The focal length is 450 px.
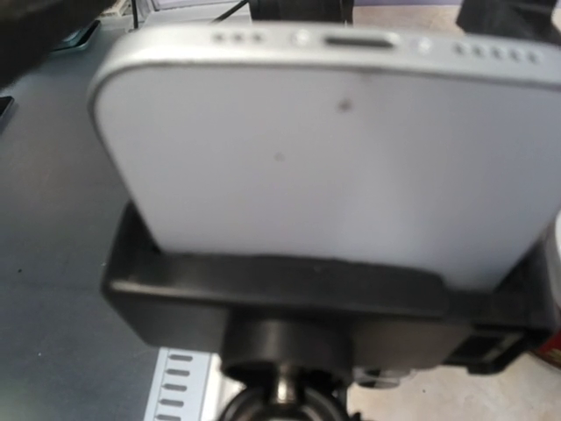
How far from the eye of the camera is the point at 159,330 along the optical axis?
0.089 m

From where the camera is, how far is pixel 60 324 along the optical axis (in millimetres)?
336

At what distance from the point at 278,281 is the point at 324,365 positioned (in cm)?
1.6

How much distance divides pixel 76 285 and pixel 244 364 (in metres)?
0.329

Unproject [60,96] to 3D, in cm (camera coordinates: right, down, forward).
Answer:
(-27.4, -14.6, 52.5)

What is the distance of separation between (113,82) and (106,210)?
1.236 feet

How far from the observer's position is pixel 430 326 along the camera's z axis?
71mm

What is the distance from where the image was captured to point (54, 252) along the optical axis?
38.1 cm

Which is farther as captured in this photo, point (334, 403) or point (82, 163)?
point (82, 163)

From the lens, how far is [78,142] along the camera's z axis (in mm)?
463

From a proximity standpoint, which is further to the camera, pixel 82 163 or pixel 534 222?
pixel 82 163

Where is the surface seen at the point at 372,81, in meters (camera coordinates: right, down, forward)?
(0.010, -0.014, 0.046)

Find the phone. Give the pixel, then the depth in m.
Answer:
(333, 149), 0.055 m

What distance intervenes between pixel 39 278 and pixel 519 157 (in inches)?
15.76

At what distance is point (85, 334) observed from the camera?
329 millimetres

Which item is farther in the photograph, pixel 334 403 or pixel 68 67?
pixel 68 67

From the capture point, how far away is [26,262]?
14.91 inches

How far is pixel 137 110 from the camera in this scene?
0.052 metres
